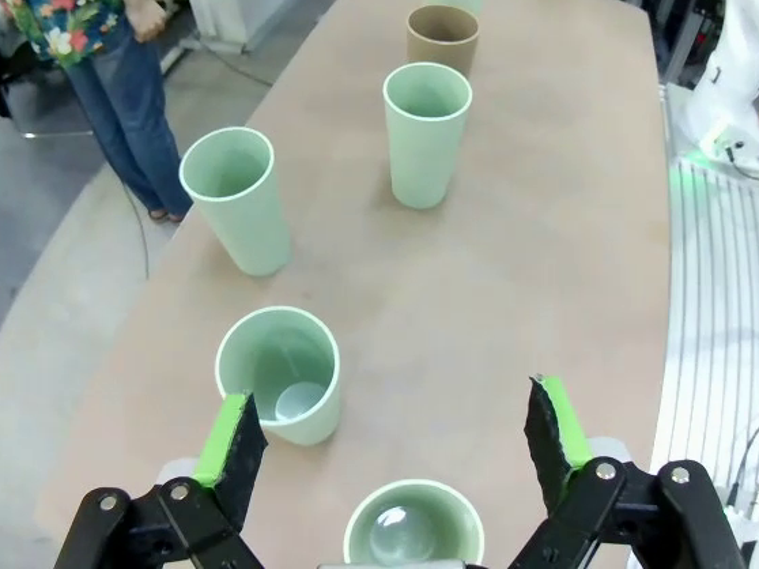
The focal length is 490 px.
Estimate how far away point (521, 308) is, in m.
0.518
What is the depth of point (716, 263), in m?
0.674
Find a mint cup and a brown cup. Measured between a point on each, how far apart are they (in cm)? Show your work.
Mint cup: at (427, 95), depth ~ 52.3 cm
Brown cup: at (430, 27), depth ~ 57.7 cm
Gap across the image ~ 11.3 cm
Depth gap = 57.7 - 52.3 = 5.4 cm
Distance = sqrt(gap across the image**2 + depth gap**2) = sqrt(11.3**2 + 5.4**2) = 12.5 cm
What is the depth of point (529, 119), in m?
0.662
